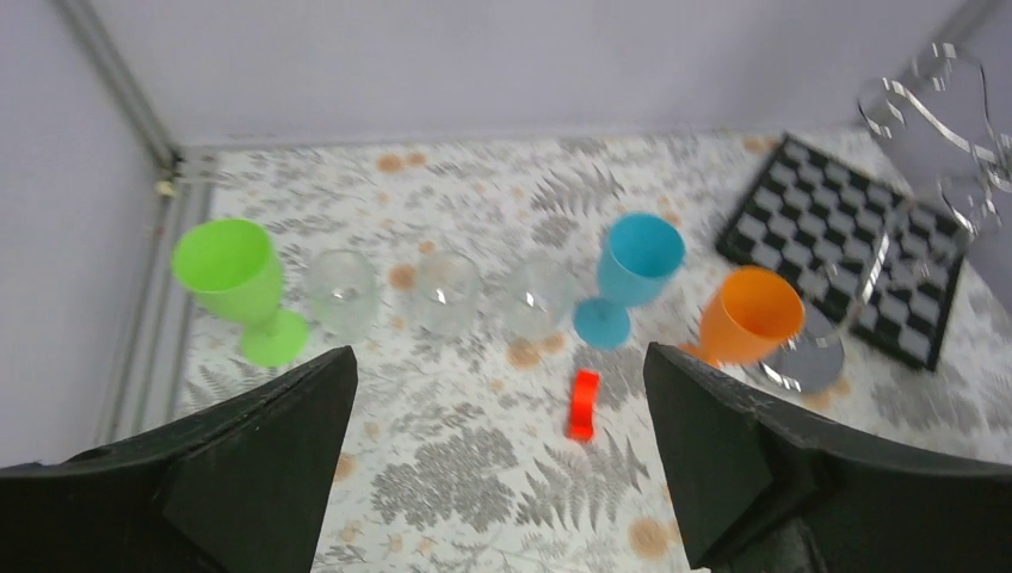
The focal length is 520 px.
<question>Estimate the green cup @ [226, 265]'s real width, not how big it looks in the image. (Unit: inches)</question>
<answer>Around 2.9 in, I'd say.</answer>
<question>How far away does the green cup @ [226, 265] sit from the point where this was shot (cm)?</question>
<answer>47.7 cm from the camera.</answer>
